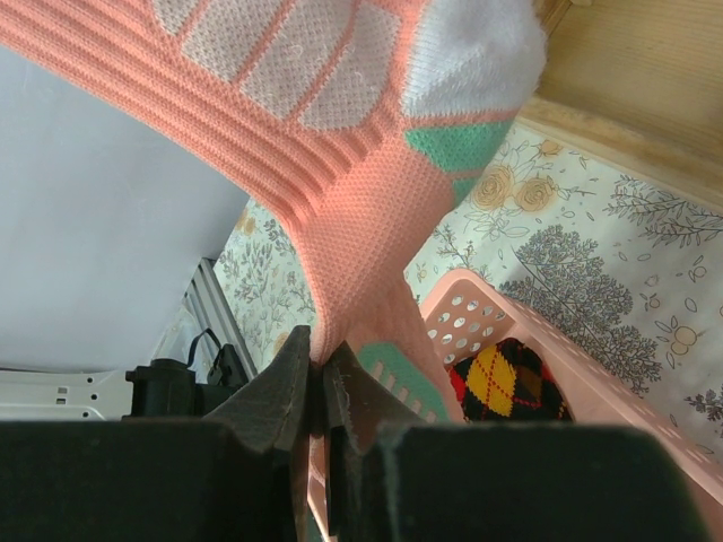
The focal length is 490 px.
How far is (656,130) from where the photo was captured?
323 mm

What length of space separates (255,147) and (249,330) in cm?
56.0

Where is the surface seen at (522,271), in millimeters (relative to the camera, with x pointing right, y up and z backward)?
(118, -1, -373)

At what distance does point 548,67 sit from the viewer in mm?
395

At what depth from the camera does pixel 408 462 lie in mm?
32

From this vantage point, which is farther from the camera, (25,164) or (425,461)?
(25,164)

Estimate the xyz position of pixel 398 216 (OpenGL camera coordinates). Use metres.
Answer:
(0.008, 0.013, -0.116)

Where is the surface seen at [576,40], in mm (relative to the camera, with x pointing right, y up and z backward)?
(161, 174, -382)

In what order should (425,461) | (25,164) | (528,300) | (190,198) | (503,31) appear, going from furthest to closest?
(190,198) → (25,164) → (528,300) → (503,31) → (425,461)

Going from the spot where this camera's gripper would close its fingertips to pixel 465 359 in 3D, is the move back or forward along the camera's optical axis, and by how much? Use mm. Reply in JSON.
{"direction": "forward", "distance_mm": 185}

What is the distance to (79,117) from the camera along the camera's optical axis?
2.012 ft

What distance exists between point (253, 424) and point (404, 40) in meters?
0.088

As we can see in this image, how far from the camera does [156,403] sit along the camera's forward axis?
0.499 metres

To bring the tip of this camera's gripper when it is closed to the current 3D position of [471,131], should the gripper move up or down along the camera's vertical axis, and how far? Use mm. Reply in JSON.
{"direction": "up", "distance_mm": 53}

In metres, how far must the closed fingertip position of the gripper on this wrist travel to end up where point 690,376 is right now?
0.239

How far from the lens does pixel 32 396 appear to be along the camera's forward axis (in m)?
0.447

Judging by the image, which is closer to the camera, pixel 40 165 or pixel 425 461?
pixel 425 461

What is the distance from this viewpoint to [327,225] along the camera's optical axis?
0.378ft

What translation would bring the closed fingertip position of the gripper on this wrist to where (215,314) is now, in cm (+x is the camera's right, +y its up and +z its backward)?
(-20.6, -4.5, -56.8)

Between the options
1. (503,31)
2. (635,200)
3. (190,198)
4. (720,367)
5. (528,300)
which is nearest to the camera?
(503,31)

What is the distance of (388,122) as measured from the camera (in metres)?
0.114

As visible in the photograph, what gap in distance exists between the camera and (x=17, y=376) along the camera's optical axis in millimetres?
456

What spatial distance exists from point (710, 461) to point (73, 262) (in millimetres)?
775

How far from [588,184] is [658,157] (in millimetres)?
83

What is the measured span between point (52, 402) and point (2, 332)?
37.7 cm

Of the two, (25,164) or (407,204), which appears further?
(25,164)

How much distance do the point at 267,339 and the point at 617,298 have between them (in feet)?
1.325
